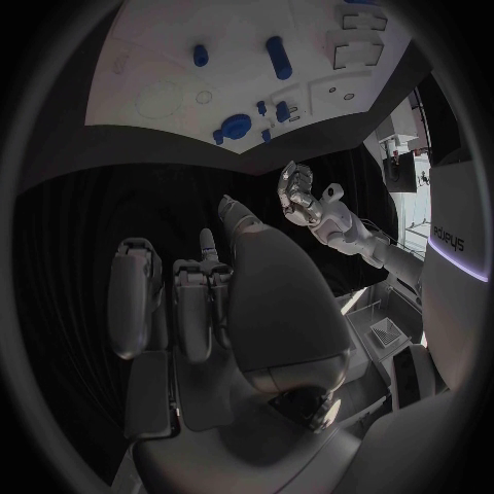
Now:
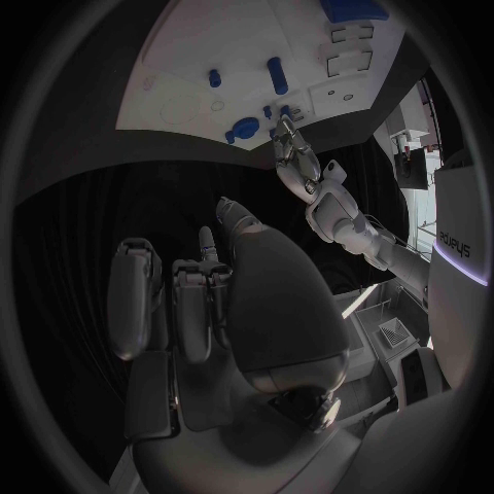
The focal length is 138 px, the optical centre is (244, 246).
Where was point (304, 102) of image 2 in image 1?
[302, 99]
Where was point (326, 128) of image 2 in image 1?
[321, 131]
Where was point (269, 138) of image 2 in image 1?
[261, 140]
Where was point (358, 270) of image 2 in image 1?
[349, 274]
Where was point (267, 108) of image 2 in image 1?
[261, 104]
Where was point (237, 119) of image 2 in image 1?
[226, 116]
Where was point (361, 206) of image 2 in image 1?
[352, 210]
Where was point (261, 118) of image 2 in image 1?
[254, 116]
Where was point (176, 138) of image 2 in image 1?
[157, 136]
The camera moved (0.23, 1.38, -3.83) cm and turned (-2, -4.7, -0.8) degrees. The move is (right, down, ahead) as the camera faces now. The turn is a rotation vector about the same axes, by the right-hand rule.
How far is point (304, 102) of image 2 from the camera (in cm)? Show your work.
Match in image 1: (302, 99)
Lens distortion: too large to triangulate
Estimated depth ≈ 20.3 cm
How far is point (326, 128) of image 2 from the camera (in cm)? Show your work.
Match in image 1: (321, 131)
Lens distortion: too large to triangulate
Estimated depth ≈ 33.9 cm
